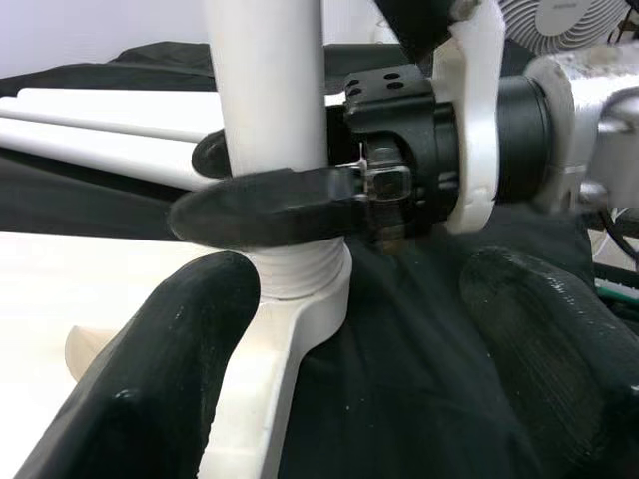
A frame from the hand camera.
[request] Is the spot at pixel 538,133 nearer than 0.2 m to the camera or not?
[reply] Yes.
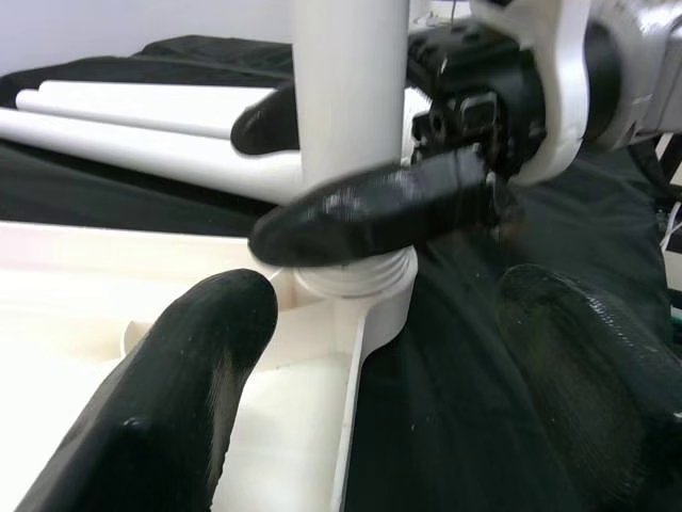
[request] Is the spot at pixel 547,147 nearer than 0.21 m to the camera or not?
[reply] Yes.
